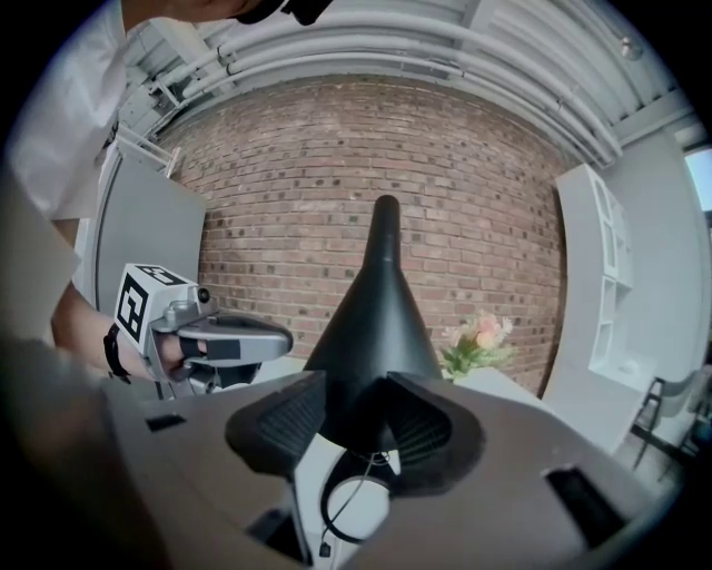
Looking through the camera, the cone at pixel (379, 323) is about 128 mm away.
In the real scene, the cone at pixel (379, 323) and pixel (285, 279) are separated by 682 mm, point to point.
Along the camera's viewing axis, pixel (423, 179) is 689 mm out.
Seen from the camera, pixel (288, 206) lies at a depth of 706 mm.
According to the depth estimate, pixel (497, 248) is 688 mm from the camera.
